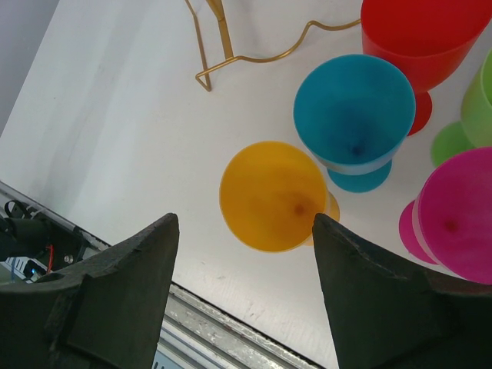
For alignment with the yellow cup at 274,191, would you move the gripper left or right?

right

How far forward must the end effector still travel before its fingertips draw level with the yellow cup at 274,191?

94 mm

